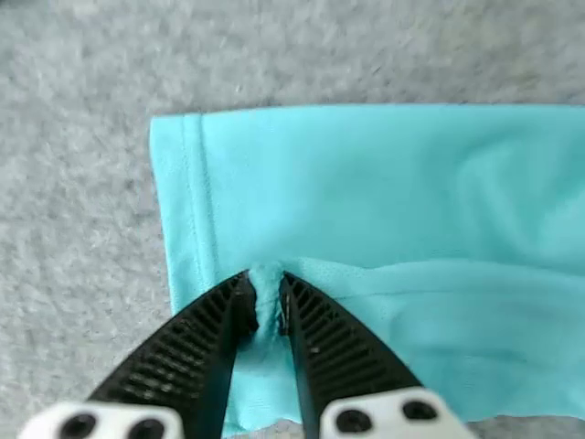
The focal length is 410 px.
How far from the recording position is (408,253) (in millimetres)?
159

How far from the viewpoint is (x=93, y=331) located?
180 millimetres

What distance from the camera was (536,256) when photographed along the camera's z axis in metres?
0.153

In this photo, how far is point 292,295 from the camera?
0.118 meters

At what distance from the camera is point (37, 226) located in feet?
0.563

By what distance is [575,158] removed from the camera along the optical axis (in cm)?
15.0

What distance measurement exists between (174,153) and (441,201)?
0.104 m

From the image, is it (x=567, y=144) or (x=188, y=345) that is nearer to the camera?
(x=188, y=345)

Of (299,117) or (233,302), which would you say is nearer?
(233,302)

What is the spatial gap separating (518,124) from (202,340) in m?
0.133

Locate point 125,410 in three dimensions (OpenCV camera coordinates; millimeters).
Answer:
(-27, 34, 73)

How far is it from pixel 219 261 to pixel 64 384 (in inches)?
3.69

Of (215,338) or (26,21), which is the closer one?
(215,338)

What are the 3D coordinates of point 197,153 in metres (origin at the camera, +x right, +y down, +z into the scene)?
(-0.032, -0.023, 0.158)

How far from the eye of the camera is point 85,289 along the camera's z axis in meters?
0.177

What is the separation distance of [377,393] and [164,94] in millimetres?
134

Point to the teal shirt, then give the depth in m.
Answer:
(385, 210), 0.159 m

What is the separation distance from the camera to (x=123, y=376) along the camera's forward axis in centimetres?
8.4
